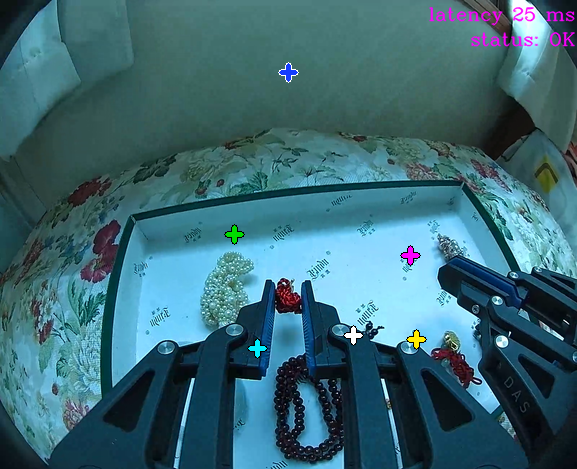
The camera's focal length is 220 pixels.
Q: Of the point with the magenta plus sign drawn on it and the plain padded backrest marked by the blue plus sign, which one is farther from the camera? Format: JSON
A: {"estimate": "plain padded backrest marked by the blue plus sign"}
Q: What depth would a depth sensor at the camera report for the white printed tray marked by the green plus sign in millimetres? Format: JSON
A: {"estimate_mm": 179}
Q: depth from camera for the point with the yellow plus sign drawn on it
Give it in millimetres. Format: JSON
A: {"estimate_mm": 127}
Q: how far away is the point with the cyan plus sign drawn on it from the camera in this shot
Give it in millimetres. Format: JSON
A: {"estimate_mm": 72}
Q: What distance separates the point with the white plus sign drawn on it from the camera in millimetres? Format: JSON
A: {"estimate_mm": 75}
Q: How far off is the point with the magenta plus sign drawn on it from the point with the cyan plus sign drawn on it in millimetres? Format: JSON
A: {"estimate_mm": 153}
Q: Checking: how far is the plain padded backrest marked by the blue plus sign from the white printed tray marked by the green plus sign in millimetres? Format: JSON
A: {"estimate_mm": 277}
